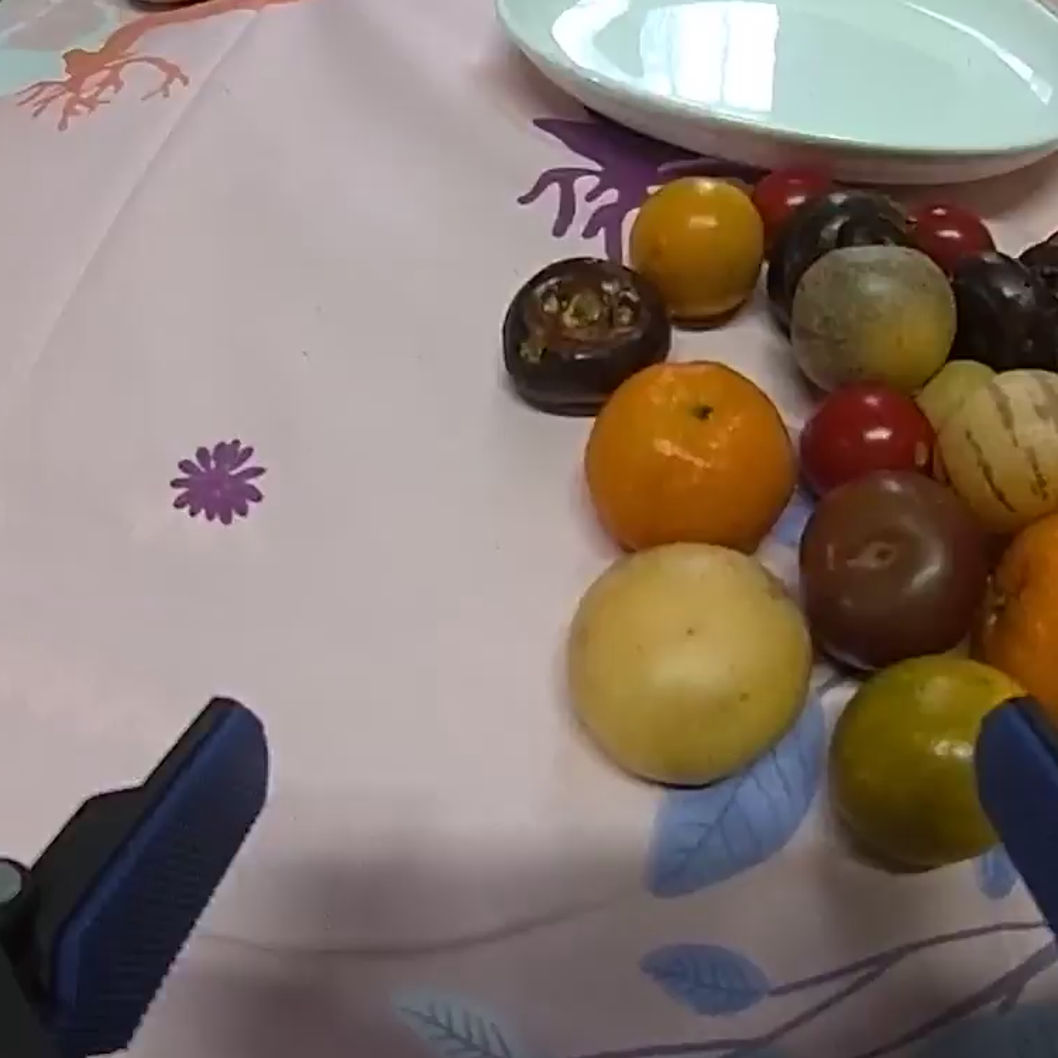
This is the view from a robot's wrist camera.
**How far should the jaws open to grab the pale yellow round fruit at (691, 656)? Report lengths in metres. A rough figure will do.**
0.04 meters.

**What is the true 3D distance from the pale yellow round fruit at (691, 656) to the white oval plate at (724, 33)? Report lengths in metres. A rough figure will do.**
0.31 meters.

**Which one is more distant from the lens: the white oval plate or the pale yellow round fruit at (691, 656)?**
The white oval plate.

